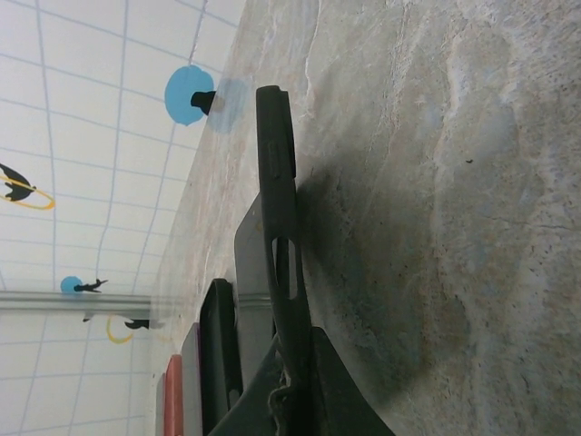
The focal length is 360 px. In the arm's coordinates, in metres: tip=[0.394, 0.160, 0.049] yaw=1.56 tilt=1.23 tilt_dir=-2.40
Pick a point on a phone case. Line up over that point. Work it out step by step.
Phone case: pixel (277, 182)
Going straight down, the gripper lands at: (414, 345)
Offset right in the image ≈ -0.001 m
Offset up in the image ≈ 0.048 m
Image right, in the arm's axes = (cos(yaw), sin(yaw)) = (cos(1.56), sin(1.56)) = (0.011, 1.000)
Image up, in the arm's axes = (-sin(yaw), cos(yaw)) = (-1.000, 0.011)
Move = offset right * image right + offset up * image up = -0.001 * (0.011, 1.000) + 0.048 * (-1.000, 0.011) = (-0.048, 0.000) m
Goal = tip + move = (0.394, 0.160) + (-0.048, 0.000) = (0.346, 0.160) m
Distance to move = sqrt((-0.048)^2 + 0.000^2) = 0.048 m
Lined up before the move (within 0.02 m)? 0.048 >= 0.02, so no
